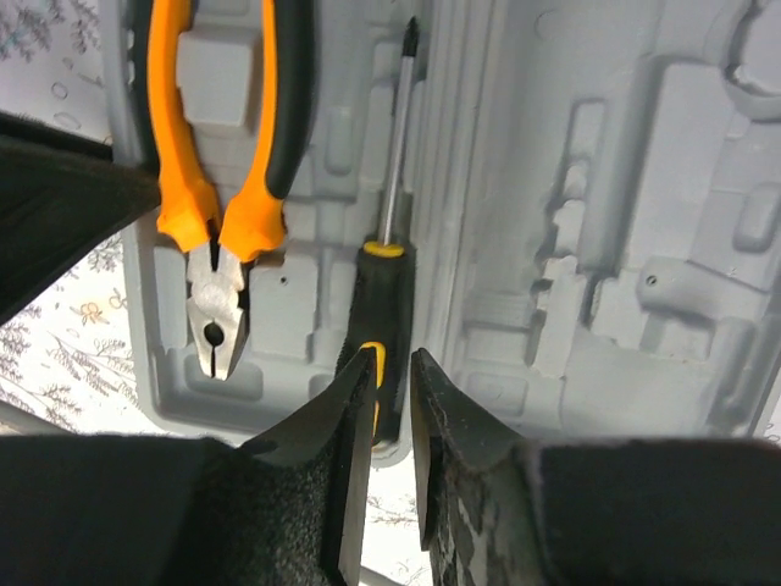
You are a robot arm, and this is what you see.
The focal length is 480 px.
1. Could you check if the pliers at [221, 249] is to the left or right of the black-and-yellow screwdriver at [383, 293] in this image? Answer in JSON.
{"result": "left"}
2. To put the shallow grey plastic tray at [592, 177] at the black-and-yellow screwdriver at [383, 293], which way in the frame must it move? Answer with up or down. Answer in JSON.
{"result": "down"}
3. Looking through the camera, how would the shallow grey plastic tray at [592, 177] have to move, left/right, up/down and forward/back, to end up at the pliers at [221, 249]? Answer in centimetres. Use signs: + is right and up and forward. Answer in JSON.
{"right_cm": -13.9, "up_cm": -2.6, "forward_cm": 0.7}
